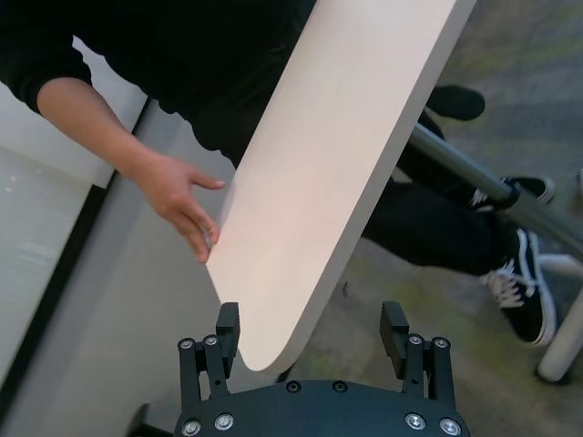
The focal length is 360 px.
Operator: What depth does the camera see pixel column 335, row 345 at?
Robot: approx. 1.44 m
Operator: What distance separates pixel column 439, row 222 from the camera?
Robot: approx. 0.68 m
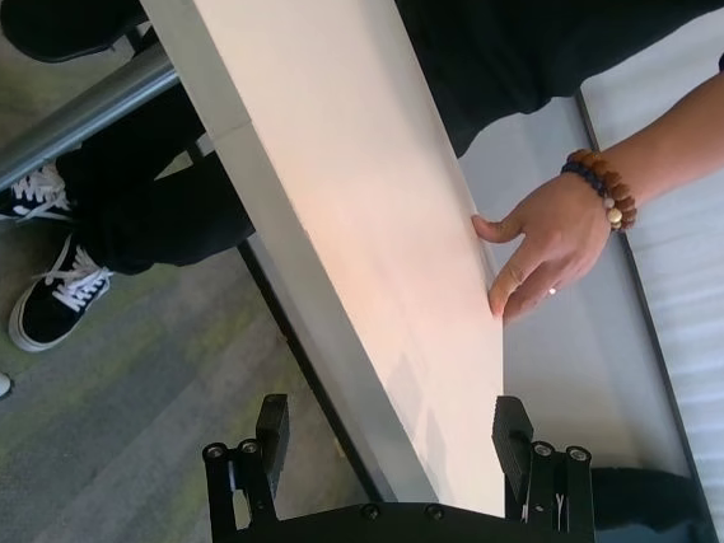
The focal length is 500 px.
Operator: What depth does the camera see pixel column 20, row 33 at?
Robot: approx. 0.21 m
Operator: What distance separates pixel column 307, row 422 from the camera?
Robot: approx. 1.54 m
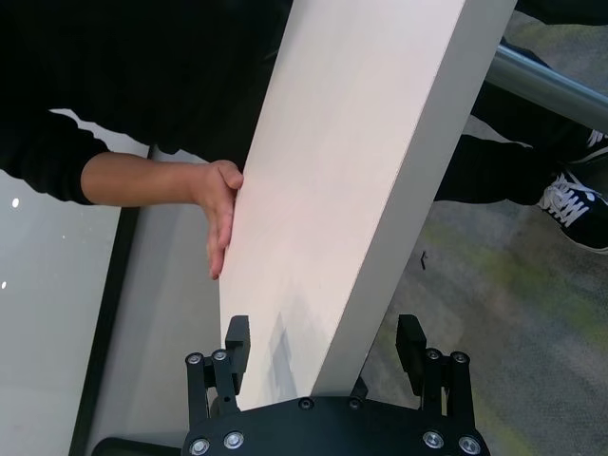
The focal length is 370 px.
Operator: What depth does the camera see pixel column 175, row 63 at?
Robot: approx. 0.50 m
Operator: What distance separates pixel column 466, row 63 from the camera?
Robot: approx. 0.10 m
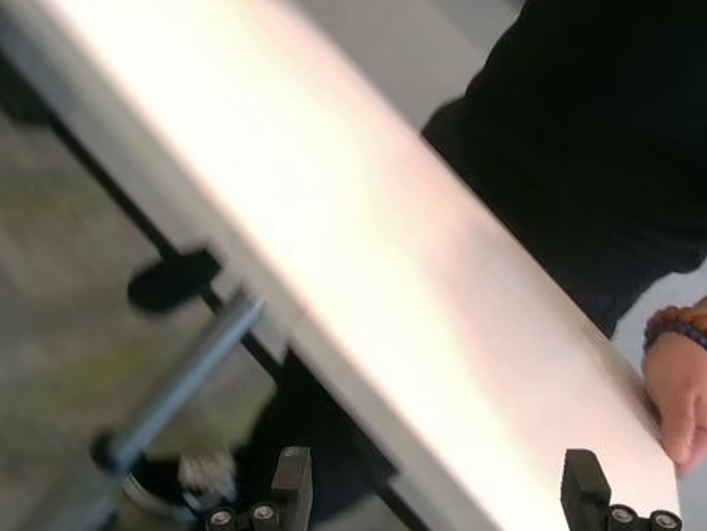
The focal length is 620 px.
Operator: What depth does the camera see pixel column 429, row 320 at?
Robot: approx. 0.31 m
Operator: What distance separates pixel column 98, row 491 from the camera?
Robot: approx. 0.57 m
